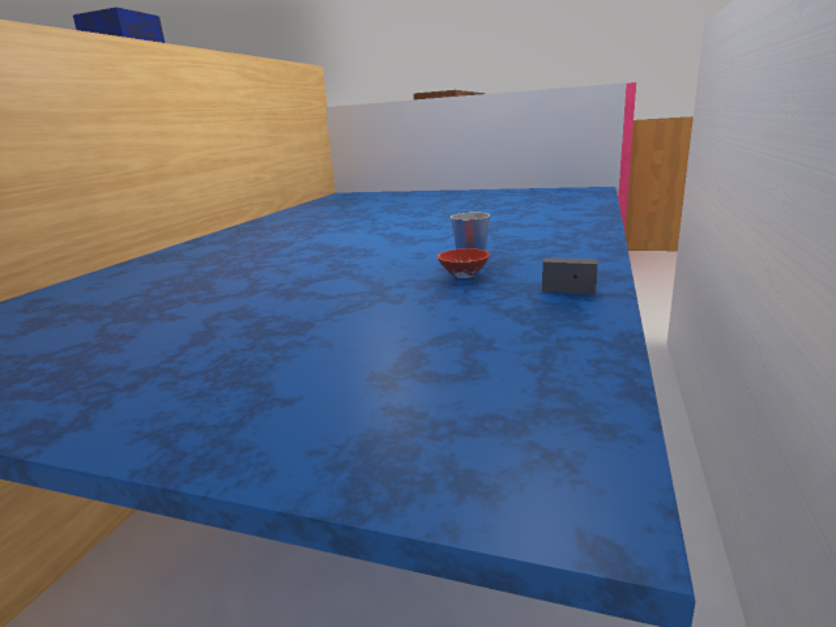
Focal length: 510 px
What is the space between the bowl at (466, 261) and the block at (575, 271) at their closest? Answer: 0.108 metres.
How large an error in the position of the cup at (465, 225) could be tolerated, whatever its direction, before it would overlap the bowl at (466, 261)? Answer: 0.024 metres.
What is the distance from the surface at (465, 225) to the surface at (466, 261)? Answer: 0.119 metres.
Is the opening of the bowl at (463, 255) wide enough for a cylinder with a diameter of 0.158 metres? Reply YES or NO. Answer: NO.
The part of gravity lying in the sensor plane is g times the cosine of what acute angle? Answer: 21°.
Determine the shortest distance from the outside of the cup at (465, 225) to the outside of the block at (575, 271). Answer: 0.182 metres.
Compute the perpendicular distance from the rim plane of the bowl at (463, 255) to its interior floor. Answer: 0.034 metres.
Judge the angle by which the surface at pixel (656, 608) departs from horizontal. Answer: 90°.
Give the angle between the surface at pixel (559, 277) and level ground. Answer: 90°.
